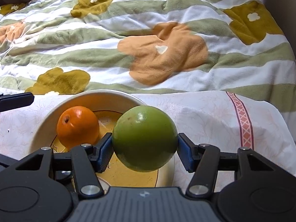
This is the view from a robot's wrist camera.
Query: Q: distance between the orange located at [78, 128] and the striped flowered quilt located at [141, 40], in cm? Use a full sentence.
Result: In the real scene, the orange located at [78, 128] and the striped flowered quilt located at [141, 40] are separated by 44.9 centimeters, point to point.
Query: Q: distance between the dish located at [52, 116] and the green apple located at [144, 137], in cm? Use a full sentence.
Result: In the real scene, the dish located at [52, 116] and the green apple located at [144, 137] are separated by 18.5 centimeters, point to point.
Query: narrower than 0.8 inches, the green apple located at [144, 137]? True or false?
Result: false
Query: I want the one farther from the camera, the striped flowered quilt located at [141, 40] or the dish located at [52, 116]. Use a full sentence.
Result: Of the striped flowered quilt located at [141, 40] and the dish located at [52, 116], the camera is farther from the striped flowered quilt.
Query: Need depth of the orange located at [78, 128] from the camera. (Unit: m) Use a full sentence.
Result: The z-distance from the camera to the orange located at [78, 128] is 0.207 meters.
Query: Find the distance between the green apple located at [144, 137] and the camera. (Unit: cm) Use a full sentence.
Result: The green apple located at [144, 137] is at a depth of 11.5 centimeters.
